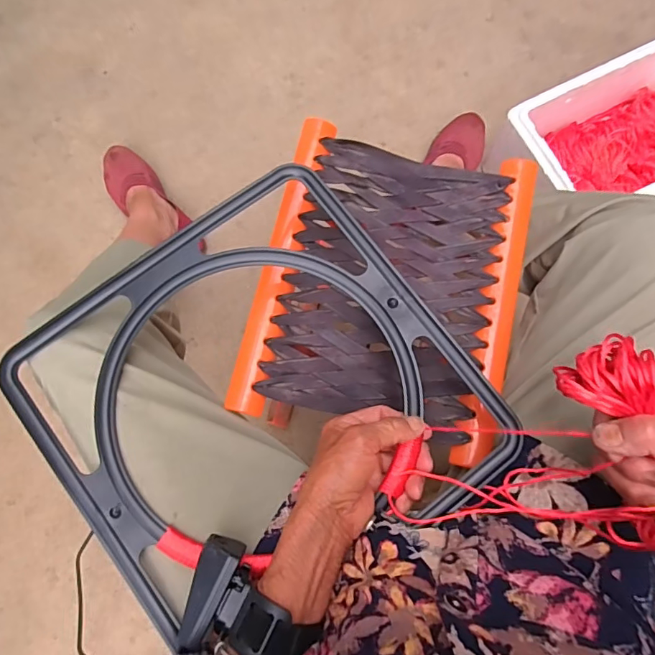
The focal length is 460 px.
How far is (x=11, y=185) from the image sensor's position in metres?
0.833

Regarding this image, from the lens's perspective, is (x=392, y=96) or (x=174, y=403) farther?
(x=392, y=96)

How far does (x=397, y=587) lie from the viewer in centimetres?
28.6

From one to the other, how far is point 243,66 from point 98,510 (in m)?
0.841

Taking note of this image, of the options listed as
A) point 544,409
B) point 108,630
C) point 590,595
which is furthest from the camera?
point 108,630

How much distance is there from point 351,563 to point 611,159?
79.0 cm

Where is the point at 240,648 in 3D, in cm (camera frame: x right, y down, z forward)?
(-5.5, 20.3, 28.2)

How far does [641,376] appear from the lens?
288 mm

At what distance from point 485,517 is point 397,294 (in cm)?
19.3

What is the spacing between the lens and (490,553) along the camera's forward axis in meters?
0.310

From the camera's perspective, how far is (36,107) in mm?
868

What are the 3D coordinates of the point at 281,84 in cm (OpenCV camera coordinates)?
(-9.0, -46.1, 88.9)

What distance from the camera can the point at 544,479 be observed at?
14.85 inches

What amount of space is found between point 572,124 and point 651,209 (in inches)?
18.41

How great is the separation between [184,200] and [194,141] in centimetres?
12.7

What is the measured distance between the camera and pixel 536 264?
20.63 inches

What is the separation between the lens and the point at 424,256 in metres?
0.473

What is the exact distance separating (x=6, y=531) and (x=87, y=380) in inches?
19.79

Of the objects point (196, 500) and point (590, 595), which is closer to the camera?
point (590, 595)

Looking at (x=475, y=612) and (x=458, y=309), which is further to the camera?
(x=458, y=309)

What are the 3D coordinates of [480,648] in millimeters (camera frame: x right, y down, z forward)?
(74, 157, 219)

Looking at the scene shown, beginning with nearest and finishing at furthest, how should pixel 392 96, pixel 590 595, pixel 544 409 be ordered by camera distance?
pixel 590 595 → pixel 544 409 → pixel 392 96

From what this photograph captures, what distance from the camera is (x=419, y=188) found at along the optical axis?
499 mm
